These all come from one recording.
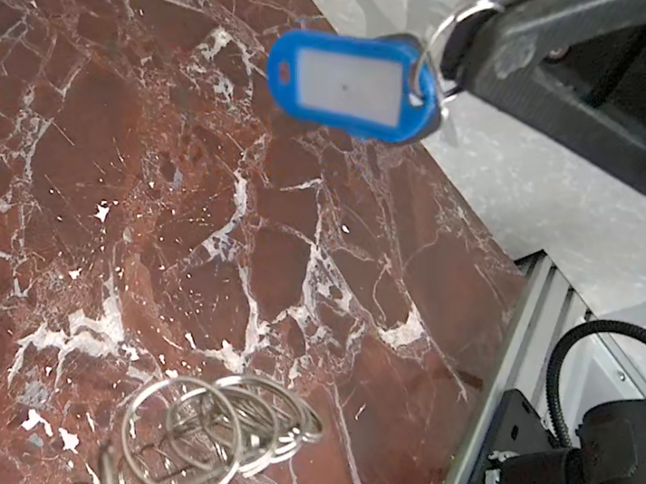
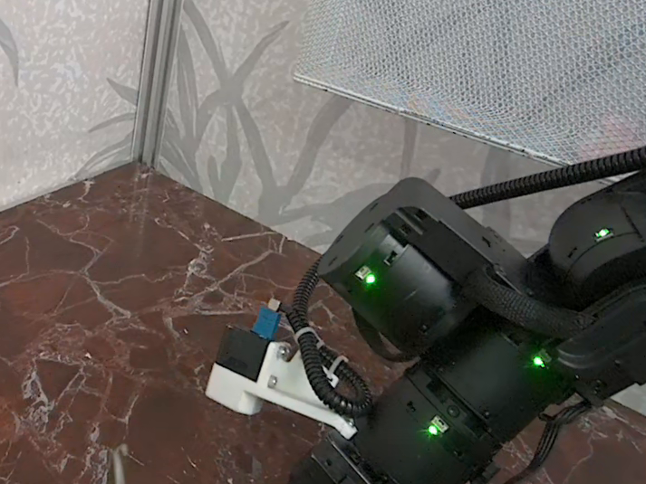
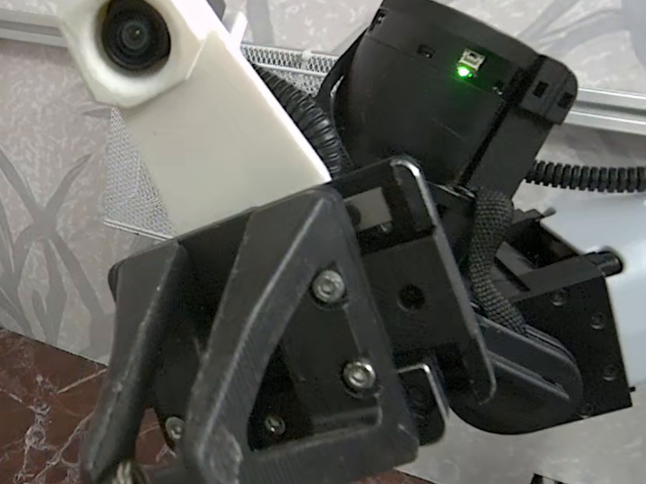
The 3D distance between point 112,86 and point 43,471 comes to 50 cm.
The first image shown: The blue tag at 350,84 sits 15 cm from the camera.
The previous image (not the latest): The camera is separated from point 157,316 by 58 cm.
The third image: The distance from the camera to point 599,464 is 75 cm.
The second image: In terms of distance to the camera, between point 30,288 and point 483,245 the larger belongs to point 30,288.
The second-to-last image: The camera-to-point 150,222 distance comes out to 73 cm.
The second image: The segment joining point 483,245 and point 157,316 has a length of 35 cm.
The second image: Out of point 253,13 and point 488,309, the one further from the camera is point 253,13.
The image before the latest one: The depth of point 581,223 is 33 cm.
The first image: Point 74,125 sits 40 cm from the camera.
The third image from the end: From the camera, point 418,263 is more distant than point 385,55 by 48 cm.
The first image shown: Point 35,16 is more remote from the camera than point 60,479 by 10 cm.
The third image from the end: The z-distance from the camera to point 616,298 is 81 cm.
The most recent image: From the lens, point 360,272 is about 17 cm away.
